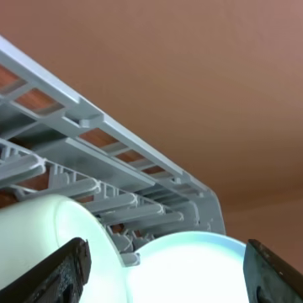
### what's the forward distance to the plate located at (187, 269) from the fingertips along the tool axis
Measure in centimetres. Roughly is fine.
Around 12 cm forward.

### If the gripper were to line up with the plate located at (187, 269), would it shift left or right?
Right!

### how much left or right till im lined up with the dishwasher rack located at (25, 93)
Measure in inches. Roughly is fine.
It comes to 4 in to the left.

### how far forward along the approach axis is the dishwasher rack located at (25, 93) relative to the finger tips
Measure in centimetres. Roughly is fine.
About 11 cm, forward only.

